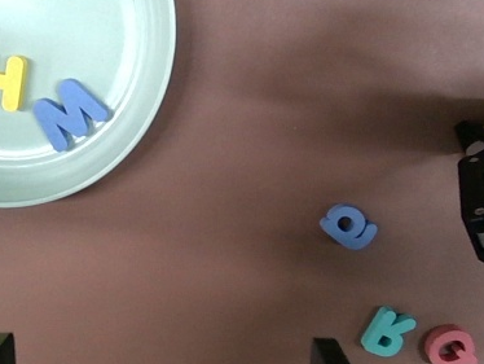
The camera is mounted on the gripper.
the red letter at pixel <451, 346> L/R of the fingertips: Right.
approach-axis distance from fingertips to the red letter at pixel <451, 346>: 0.184 m.
